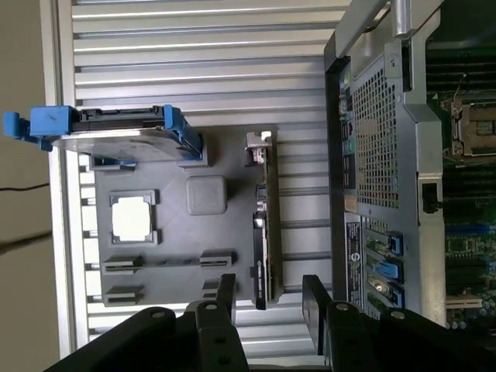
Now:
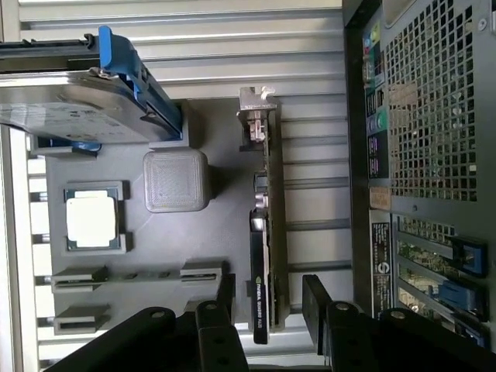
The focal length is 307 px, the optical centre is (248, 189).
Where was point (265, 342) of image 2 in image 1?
[264, 308]
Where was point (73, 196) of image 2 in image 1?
[117, 201]
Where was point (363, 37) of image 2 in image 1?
[339, 80]
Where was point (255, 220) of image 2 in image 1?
[256, 220]
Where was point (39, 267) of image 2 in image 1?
[88, 256]
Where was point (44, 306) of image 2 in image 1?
[92, 287]
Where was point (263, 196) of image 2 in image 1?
[262, 203]
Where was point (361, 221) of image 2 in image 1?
[337, 221]
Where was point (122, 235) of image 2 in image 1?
[155, 232]
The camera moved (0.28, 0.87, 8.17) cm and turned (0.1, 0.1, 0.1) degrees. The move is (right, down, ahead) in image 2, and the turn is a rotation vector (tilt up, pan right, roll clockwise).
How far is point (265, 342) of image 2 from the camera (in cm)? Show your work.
Match in image 1: (264, 308)
Lens distortion: small
With the camera's turn undone = (264, 308) rotated by (-0.1, -0.1, -0.1) degrees = (264, 309)
Parallax in y = 309 - 342 = -33 px
Pixels from centre = 309 - 189 = 120 px
Depth = (focal length * move down - pixels from centre * move ahead) / parallax = (307 * 0.87 - 120 * 8.17) / (-33) = (267.09 - 980.4) / (-33) = -713.31 / (-33) = 21.6 cm
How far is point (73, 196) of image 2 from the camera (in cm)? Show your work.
Match in image 1: (117, 201)
Lens distortion: small
With the camera's turn undone = (117, 201) rotated by (-0.1, -0.1, -0.1) degrees = (116, 202)
Parallax in x = 116 - 73 = 43 px
Pixels from centre = 116 - 248 = -132 px
Depth = (focal length * move right - pixels from centre * move ahead) / parallax = (307 * 0.28 - (-132) * 8.17) / 43 = (85.96 - (-1078.44)) / 43 = 1164.4 / 43 = 27.1 cm
